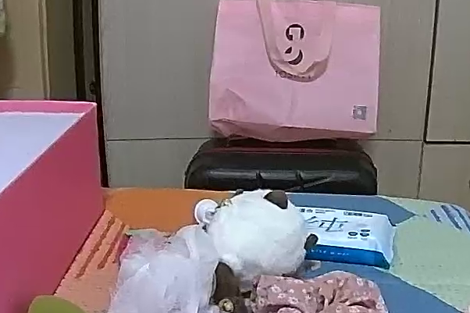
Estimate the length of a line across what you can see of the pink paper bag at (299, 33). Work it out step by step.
Actual span ≈ 31.2 cm
Endpoints: (215, 29), (379, 37)
Span in the image = √((379 − 215)² + (37 − 29)²) = 164 px
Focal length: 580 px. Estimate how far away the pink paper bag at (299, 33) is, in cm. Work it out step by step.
Depth = focal length × actual span ÷ span in the image = 580 × 31.2 ÷ 164 = 110.3 cm
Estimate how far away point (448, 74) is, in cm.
123.0
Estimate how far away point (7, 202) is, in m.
0.34
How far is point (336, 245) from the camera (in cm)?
48.1
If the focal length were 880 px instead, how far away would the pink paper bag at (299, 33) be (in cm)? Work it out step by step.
Depth = focal length × actual span ÷ span in the image = 880 × 31.2 ÷ 164 = 167.4 cm
